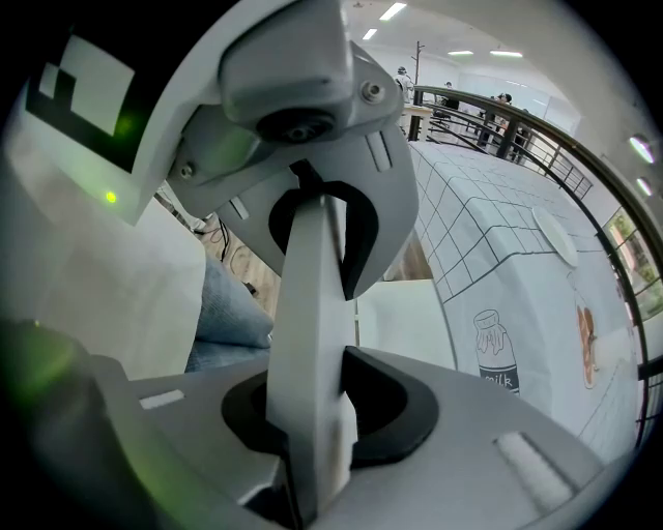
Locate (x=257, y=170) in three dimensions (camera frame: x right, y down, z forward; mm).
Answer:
(-37, -49, 66)

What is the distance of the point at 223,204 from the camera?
0.255 feet

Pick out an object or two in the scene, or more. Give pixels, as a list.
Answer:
- seat [399,315]

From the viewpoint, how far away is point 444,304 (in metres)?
0.306

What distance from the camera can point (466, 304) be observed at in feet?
0.765

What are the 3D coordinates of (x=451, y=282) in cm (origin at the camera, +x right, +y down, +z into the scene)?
(24.7, 2.8, 27.9)

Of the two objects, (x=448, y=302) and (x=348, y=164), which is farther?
(x=448, y=302)

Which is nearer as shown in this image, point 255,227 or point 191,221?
point 255,227

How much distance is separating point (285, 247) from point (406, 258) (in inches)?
41.22

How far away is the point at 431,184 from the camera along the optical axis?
29.9 cm

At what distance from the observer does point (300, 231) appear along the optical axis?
0.071m

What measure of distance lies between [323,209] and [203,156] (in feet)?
0.200

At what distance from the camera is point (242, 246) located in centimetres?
124.9

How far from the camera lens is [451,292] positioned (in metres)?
0.281

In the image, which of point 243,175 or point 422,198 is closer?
point 243,175

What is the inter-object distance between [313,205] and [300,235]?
0.74 inches

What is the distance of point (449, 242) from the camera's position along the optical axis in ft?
0.900

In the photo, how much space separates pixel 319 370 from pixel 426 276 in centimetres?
107.1
